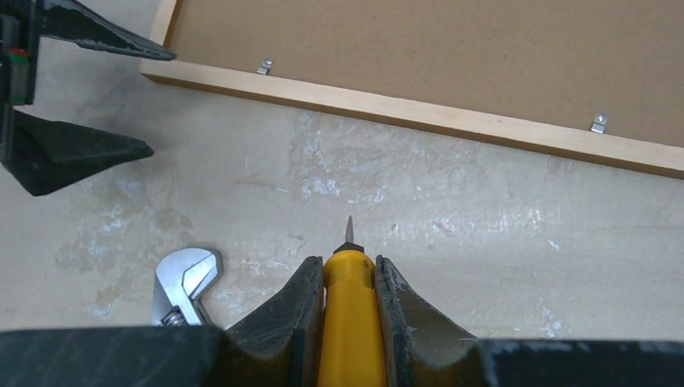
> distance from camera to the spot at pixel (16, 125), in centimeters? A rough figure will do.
27
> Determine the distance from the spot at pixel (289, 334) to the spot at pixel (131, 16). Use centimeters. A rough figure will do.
39
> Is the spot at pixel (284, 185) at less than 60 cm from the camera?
Yes.
